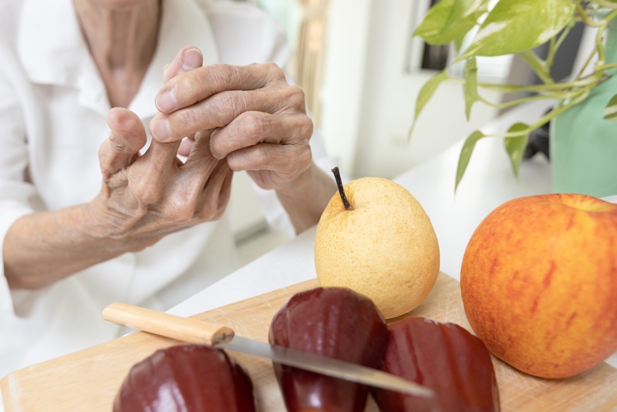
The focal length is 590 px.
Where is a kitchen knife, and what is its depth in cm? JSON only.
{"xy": [253, 346], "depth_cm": 31.8}
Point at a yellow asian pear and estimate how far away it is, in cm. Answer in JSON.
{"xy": [377, 245], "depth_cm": 36.4}
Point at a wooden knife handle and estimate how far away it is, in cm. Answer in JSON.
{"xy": [167, 324], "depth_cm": 34.9}
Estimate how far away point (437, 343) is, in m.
0.313
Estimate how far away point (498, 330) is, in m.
0.342
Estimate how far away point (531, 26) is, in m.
0.399
